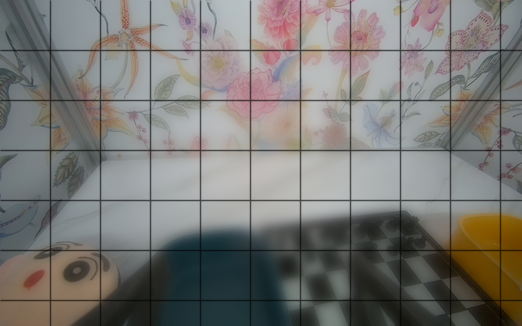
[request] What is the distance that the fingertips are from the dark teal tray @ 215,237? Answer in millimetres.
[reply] about 201 millimetres
